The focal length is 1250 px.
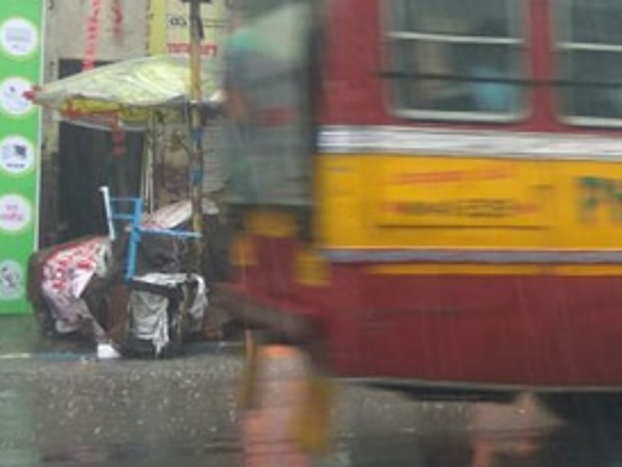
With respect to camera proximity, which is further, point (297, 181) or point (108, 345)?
point (108, 345)

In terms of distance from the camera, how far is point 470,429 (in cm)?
800

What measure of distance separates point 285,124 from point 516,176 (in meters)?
1.15

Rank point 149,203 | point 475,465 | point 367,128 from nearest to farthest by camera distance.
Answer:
point 367,128 → point 475,465 → point 149,203

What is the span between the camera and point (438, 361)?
5.98 metres

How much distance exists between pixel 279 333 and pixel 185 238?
5.68m

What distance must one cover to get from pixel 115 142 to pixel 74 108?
9.82ft

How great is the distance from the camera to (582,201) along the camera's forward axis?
6.08 meters

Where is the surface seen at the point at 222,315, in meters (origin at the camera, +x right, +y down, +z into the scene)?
(-0.85, 0.79, 12.00)

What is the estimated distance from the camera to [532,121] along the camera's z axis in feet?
19.6

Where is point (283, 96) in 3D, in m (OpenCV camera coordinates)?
(-0.13, -0.68, 6.16)

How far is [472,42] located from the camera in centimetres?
591

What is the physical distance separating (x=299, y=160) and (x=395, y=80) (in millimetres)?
597

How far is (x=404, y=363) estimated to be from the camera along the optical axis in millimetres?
5916

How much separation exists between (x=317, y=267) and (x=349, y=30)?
111 centimetres

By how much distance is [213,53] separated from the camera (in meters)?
15.5

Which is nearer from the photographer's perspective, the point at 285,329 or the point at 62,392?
the point at 285,329

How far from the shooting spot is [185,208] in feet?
41.3

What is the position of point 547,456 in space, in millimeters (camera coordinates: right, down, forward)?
(1381, 1300, 7271)

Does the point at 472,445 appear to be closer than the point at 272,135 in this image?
No

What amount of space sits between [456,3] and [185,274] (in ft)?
20.7

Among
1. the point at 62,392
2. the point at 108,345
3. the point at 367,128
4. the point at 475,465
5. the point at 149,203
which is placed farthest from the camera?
the point at 149,203

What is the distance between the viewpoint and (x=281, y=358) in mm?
11163
